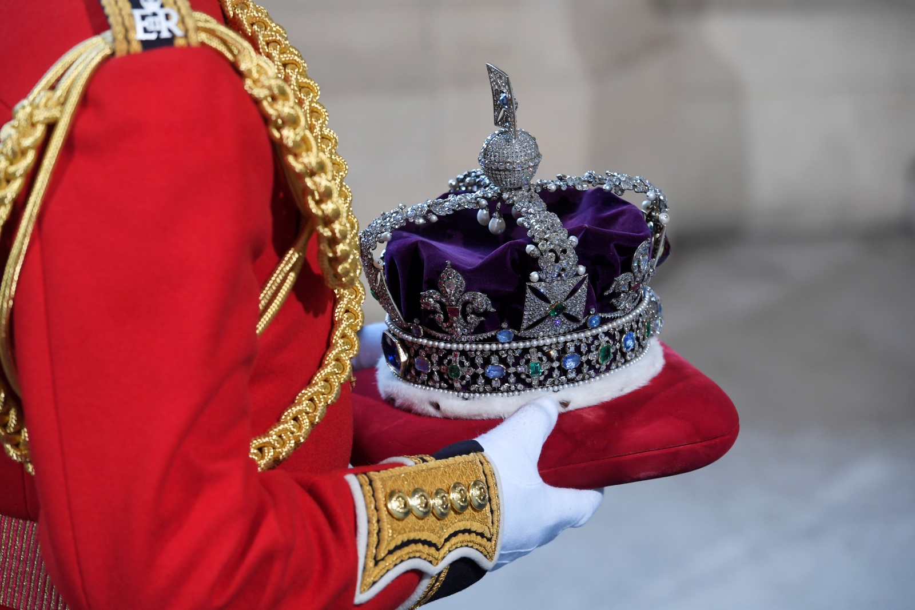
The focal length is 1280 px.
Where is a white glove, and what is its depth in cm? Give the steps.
Pixel: (527, 486)
Endpoints: (521, 407), (540, 544)
Apparent size = √((540 − 521)² + (544 − 407)²) = 138 px
True size ≈ 9.9 cm
Distance from the camera = focal length × true size / apparent size = 1280 × 9.9 / 138 = 91.8 cm
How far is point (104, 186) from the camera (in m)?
0.711
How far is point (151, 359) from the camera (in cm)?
71.6
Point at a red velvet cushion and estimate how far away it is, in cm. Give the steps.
Pixel: (580, 434)
Endpoints: (355, 434), (739, 426)
Apparent size = √((739 − 355)² + (434 − 426)²) = 384 px
True size ≈ 30.6 cm
Distance from the camera = focal length × true size / apparent size = 1280 × 30.6 / 384 = 102.0 cm
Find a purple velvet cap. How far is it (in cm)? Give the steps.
Pixel: (508, 254)
Endpoints: (387, 276), (648, 232)
Apparent size = √((648 − 387)² + (276 − 232)²) = 265 px
True size ≈ 21.3 cm
Distance from the camera = focal length × true size / apparent size = 1280 × 21.3 / 265 = 102.9 cm
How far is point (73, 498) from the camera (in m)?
0.724
